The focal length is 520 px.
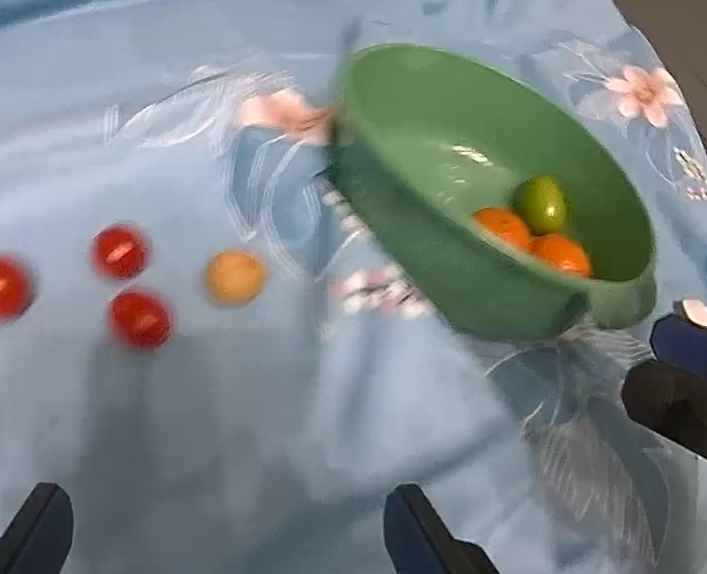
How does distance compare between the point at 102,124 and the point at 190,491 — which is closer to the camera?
the point at 190,491

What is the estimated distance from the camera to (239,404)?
0.209 meters

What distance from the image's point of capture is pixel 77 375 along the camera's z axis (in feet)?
0.636

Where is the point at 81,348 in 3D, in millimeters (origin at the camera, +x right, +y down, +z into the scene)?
(-118, 25, 202)

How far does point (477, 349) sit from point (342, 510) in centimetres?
11.8

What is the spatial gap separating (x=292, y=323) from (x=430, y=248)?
7.3 centimetres

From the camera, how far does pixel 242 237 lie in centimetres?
27.0

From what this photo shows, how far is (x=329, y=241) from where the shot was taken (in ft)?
0.828

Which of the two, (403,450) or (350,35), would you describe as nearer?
(403,450)

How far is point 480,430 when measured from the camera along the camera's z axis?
0.202 m

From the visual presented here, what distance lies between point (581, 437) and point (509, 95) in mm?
236

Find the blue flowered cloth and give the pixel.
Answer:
[65, 104]

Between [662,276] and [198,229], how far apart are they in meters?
0.397

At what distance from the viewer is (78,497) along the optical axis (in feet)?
0.533

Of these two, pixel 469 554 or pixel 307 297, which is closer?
pixel 469 554

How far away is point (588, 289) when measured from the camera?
21.3 cm

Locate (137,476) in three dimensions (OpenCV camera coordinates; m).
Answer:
(-0.082, 0.073, 0.176)

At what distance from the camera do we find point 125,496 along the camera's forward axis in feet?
0.555

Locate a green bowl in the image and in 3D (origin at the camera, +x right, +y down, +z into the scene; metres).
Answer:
(409,229), at (0.026, -0.026, 0.231)
